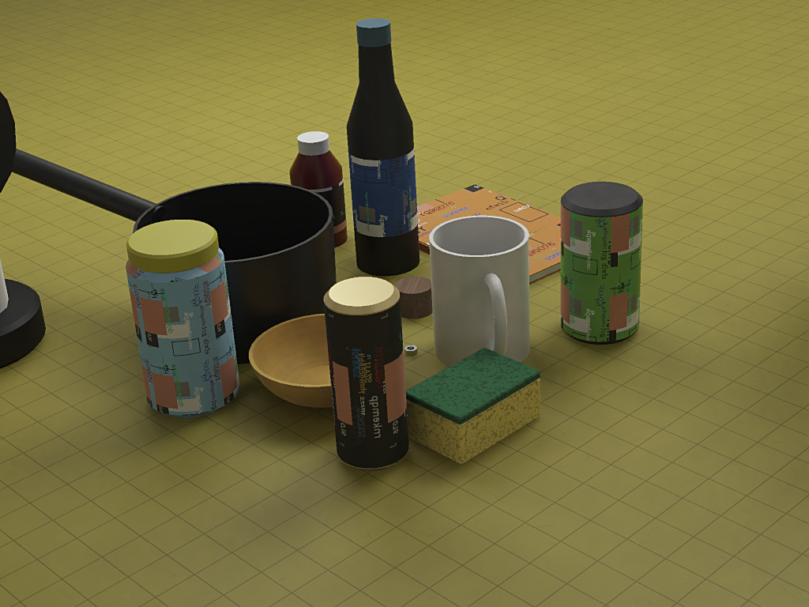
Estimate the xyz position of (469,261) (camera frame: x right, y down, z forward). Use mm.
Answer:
(51, -33, 1061)

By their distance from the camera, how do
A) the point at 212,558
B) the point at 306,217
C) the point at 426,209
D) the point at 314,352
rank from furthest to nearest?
the point at 426,209 → the point at 306,217 → the point at 314,352 → the point at 212,558

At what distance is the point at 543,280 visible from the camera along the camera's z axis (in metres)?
1.247

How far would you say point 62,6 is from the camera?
7.267 ft

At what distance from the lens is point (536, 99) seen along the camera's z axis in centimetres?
169.3

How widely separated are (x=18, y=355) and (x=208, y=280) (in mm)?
234

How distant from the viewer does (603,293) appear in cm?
111.0

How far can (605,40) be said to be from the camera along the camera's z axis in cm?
189.7

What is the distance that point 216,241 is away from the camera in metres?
1.027

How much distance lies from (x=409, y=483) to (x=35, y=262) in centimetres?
54.3

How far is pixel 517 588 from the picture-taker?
864 millimetres

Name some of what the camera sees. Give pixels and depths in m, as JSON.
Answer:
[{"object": "sponge", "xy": [472, 405], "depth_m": 0.985}, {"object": "can", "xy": [600, 262], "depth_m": 1.097}]

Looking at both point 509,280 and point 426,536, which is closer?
point 426,536

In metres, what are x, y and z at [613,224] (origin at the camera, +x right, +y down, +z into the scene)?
(0.165, -0.063, 1.082)

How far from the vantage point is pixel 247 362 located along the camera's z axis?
3.735 ft

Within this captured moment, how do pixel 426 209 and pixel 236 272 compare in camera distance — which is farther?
pixel 426 209

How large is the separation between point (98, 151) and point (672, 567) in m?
0.970

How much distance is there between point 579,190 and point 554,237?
0.192m
